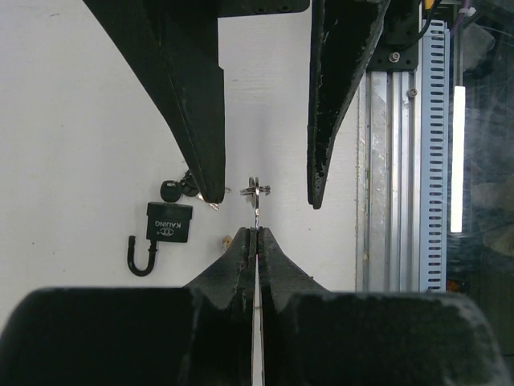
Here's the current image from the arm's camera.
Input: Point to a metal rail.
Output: x=393, y=161
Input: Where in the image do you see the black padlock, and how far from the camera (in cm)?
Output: x=169, y=221, 39.8 cm
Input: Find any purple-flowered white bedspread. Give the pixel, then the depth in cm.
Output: I don't see the purple-flowered white bedspread anywhere in the frame.
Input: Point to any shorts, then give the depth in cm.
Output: I don't see any shorts in this image.
